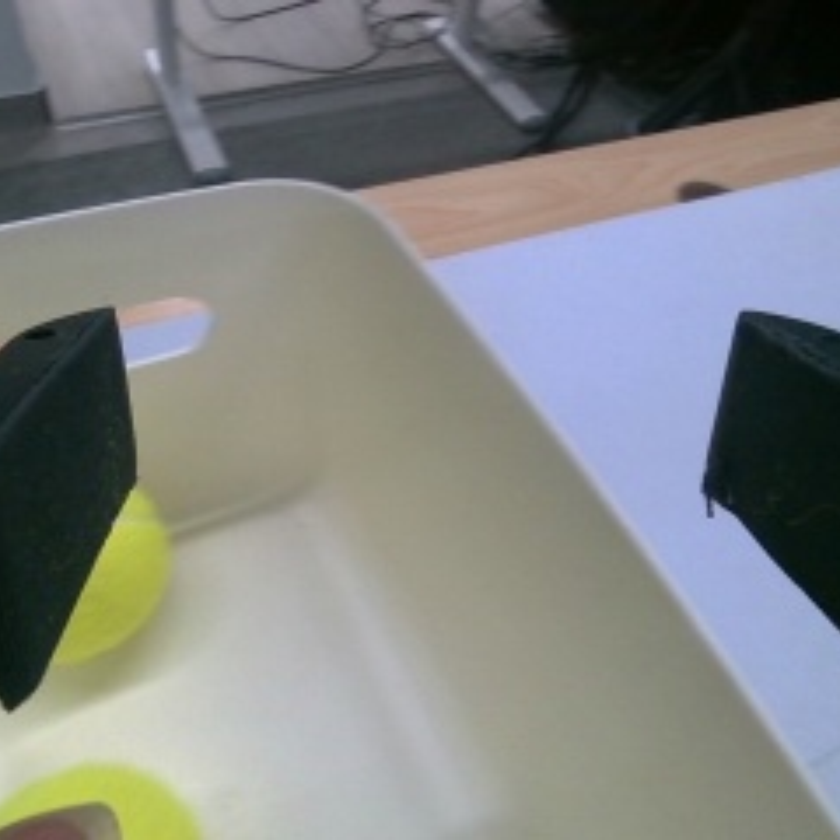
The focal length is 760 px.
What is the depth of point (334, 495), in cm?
31.6
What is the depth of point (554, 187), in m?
0.533
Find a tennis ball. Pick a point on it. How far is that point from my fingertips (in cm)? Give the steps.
Where the fingertips would meet: pixel (407, 387), depth ≈ 10.8 cm
Tennis ball: pixel (113, 607), depth ≈ 25.9 cm
Ahead = object depth − fingertip depth = 25.9 − 10.8 = 15.1 cm
Right of the fingertips ≈ -9.4 cm
Down from the fingertips ≈ 6.8 cm
Straight-line distance = √(ahead² + right² + down²) = √(15.1² + (-9.4)² + 6.8²) = 19.0 cm
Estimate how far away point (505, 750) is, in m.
0.242
